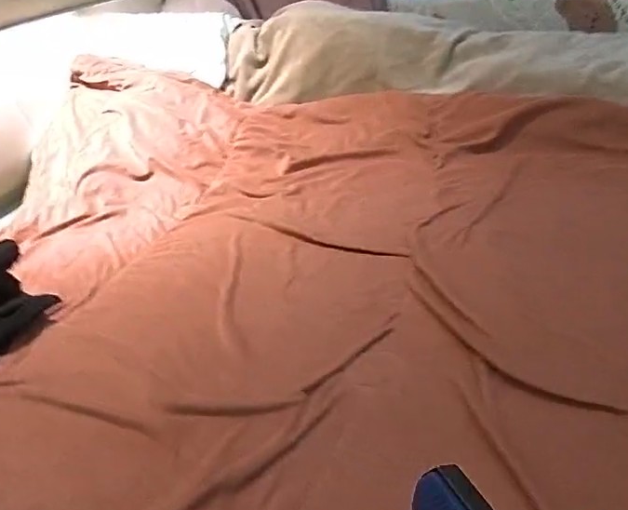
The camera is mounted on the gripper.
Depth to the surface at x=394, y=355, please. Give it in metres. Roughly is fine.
That's 0.41 metres.
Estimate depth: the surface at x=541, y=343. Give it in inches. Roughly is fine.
Depth: 15 inches.
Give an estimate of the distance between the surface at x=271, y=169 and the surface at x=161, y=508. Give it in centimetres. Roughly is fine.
About 54 centimetres.
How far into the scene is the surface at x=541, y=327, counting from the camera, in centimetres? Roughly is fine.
About 41 centimetres.
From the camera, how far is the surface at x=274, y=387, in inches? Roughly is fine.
Roughly 16 inches from the viewpoint.
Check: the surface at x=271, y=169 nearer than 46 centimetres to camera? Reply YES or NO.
NO
